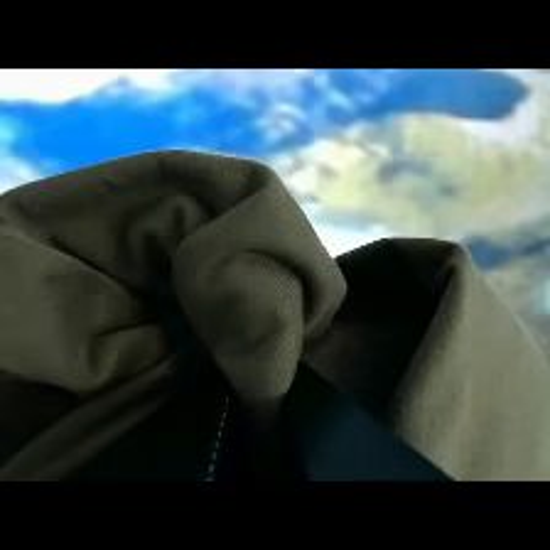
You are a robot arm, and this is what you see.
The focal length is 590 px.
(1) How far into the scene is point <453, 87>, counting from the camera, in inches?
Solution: Around 9.5 inches
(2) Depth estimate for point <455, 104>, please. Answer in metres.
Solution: Around 0.241 metres
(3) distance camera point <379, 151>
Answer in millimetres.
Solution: Around 228 millimetres
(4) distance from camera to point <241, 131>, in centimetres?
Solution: Around 20.6 centimetres
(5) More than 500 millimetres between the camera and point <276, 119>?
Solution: No
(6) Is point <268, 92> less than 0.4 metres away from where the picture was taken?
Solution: Yes
